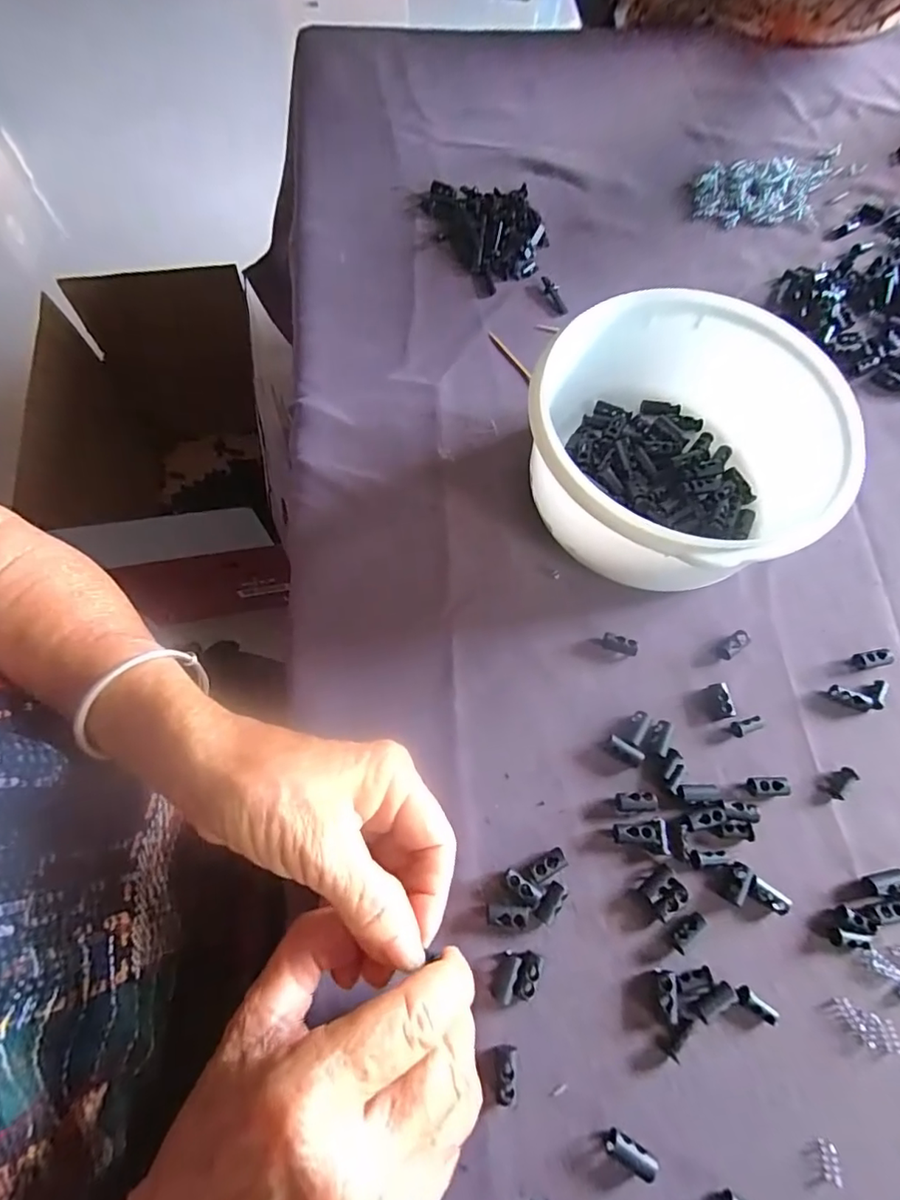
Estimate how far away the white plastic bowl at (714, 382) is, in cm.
29.8
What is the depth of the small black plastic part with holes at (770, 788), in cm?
26.9
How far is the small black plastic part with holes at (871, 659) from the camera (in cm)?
29.4
